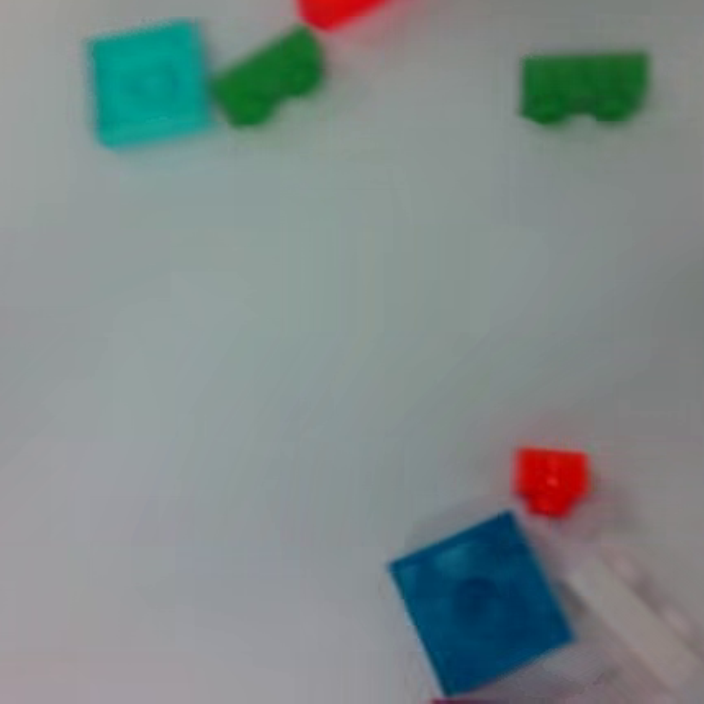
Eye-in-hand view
Robot gripper fingers open to 3 centimetres: is the green block seen at (x=287, y=69) narrow enough to fit between them? Return a boolean.
=> true
Horizontal position check: is the red block seen at (x=552, y=478) right or left of the green block seen at (x=287, y=69) in the image?
=> right
Is the red block seen at (x=552, y=478) narrow enough to fit in the gripper, which opens to 3.8 centimetres? Return a boolean.
=> true
With respect to the picture, does the red block seen at (x=552, y=478) head down or up to reach the green block seen at (x=287, y=69)?
=> up
